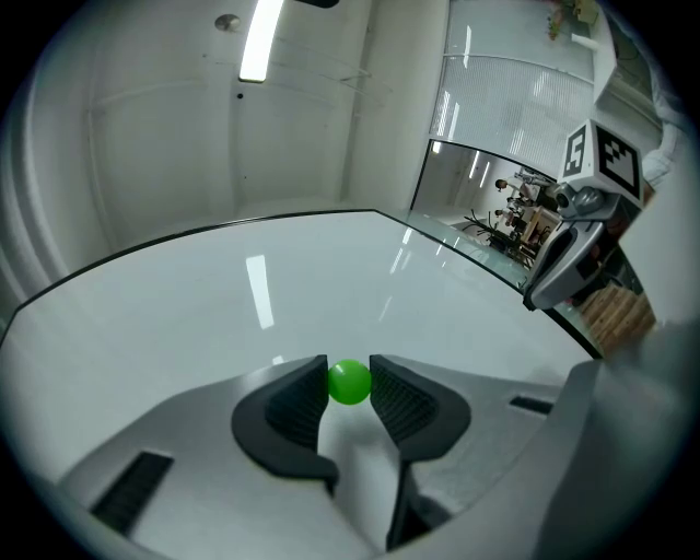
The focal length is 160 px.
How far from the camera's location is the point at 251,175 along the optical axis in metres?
1.52

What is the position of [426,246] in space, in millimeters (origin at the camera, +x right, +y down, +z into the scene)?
(199, -77, 395)

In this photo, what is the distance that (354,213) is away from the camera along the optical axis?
52.1 cm

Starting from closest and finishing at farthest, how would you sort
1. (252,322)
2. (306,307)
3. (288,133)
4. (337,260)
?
(252,322), (306,307), (337,260), (288,133)

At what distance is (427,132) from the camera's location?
1395 mm

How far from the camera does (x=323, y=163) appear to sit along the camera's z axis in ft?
6.74

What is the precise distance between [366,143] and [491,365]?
2727 millimetres

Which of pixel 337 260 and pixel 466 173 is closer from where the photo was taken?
pixel 337 260

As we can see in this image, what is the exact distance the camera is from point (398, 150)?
1717mm

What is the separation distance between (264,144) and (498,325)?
2.27 metres

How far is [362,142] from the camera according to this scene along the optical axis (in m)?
2.03

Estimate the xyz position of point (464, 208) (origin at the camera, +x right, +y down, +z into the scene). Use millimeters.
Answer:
(1868, -1099, 2226)

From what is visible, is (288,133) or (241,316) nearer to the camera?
(241,316)

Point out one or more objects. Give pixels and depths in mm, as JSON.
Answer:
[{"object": "green magnet", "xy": [350, 383], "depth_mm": 89}]

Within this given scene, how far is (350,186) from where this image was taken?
250.4cm

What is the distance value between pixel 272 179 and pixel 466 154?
2456 mm

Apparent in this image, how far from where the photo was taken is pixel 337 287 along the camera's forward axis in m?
0.21

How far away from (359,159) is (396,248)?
8.229 feet
